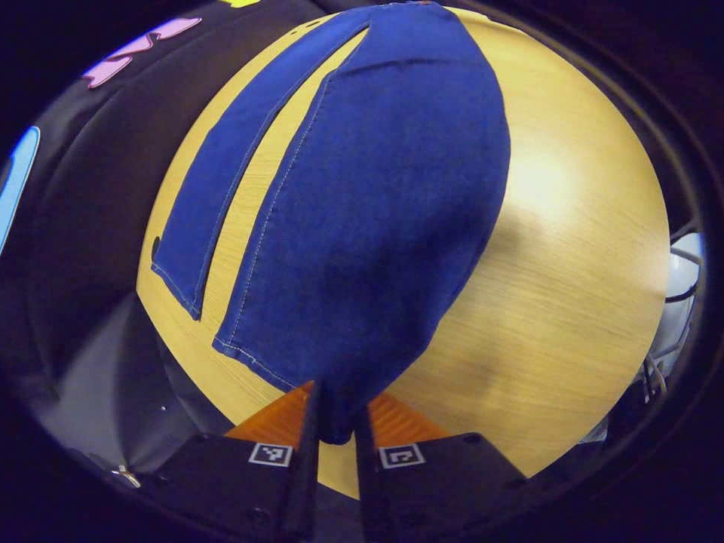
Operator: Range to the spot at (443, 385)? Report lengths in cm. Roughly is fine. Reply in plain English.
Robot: 13 cm.
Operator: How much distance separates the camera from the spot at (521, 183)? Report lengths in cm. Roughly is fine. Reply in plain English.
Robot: Close to 12 cm.
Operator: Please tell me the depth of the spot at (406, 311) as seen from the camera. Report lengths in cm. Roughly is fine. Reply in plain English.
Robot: It's about 14 cm away.
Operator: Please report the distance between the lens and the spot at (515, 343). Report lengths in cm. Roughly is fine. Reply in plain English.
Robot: Close to 11 cm.
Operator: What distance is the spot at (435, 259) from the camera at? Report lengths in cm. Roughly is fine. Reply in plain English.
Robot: Roughly 13 cm.
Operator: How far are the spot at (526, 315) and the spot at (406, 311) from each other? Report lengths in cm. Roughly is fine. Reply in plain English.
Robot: Best guess: 7 cm.
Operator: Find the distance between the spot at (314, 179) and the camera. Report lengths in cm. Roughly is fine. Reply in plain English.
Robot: Looks like 17 cm.
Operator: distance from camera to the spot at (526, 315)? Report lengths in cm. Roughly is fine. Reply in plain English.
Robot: The depth is 11 cm.
